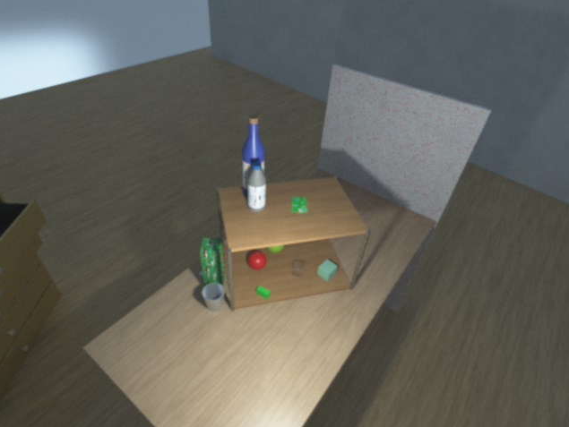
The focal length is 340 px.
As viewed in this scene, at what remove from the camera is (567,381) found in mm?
1935

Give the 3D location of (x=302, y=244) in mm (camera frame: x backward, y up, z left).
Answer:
(-1518, -138, -79)

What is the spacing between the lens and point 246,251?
1.465 metres

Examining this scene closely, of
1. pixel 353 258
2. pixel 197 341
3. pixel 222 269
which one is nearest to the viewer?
pixel 197 341

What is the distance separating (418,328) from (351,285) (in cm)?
106.9

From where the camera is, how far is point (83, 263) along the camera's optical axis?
92.92 inches

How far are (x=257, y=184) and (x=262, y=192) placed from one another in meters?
0.040

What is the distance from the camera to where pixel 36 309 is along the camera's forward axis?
6.263 ft

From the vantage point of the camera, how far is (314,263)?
143.9cm

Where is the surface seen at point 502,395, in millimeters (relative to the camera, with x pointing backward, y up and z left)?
(-1857, -983, -1177)

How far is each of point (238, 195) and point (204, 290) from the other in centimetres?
36.1

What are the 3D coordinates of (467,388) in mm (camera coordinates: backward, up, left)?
(-1871, -956, -995)

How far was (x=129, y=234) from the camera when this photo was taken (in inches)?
102.29

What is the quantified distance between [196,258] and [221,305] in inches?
50.04

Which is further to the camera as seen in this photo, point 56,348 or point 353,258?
point 56,348

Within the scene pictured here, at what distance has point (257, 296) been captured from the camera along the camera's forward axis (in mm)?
1297

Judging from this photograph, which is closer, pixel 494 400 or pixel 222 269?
pixel 222 269

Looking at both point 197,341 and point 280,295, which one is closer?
point 197,341

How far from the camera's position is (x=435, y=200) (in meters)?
1.661

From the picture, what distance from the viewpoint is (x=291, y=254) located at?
1.469 m

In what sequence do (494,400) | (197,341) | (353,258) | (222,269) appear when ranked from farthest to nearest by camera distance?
(494,400), (353,258), (222,269), (197,341)

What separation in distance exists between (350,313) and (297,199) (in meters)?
0.469

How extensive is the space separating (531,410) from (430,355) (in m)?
0.532
